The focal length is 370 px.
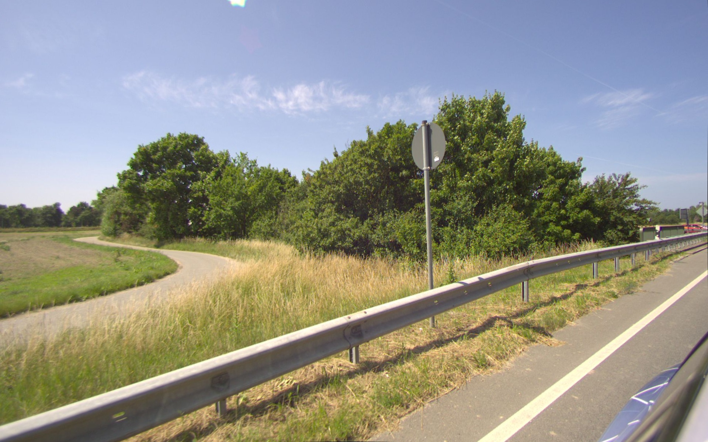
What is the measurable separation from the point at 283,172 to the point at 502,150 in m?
38.6

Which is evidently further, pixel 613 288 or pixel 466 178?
pixel 466 178

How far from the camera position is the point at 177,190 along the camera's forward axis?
3730 cm

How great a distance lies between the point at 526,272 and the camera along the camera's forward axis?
6.12m

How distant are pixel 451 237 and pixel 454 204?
1443mm

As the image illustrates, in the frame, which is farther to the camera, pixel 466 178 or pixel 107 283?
pixel 466 178

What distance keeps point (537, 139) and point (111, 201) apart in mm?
51510

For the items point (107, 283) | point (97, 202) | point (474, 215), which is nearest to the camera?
point (107, 283)

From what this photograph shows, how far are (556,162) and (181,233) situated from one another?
35310 mm

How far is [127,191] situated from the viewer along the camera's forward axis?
36301mm

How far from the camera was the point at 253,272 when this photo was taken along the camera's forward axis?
10588mm

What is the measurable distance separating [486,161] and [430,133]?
49.3ft

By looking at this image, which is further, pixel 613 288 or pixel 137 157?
pixel 137 157

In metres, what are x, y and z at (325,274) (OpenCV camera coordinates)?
(-0.66, 1.54, 10.20)

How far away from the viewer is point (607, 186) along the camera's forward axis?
98.5 feet

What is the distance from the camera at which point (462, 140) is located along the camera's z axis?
1856cm

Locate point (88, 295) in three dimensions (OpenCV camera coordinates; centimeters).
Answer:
(-840, 245, 1179)

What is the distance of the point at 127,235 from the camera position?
4477 cm

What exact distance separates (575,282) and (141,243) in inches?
1642

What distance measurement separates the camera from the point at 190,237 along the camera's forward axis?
38.0 m

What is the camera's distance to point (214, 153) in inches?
1544

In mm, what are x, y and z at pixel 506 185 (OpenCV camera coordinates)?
(7261, -1416, 16891)

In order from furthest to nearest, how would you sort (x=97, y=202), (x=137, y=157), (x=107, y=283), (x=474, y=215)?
(x=97, y=202), (x=137, y=157), (x=474, y=215), (x=107, y=283)
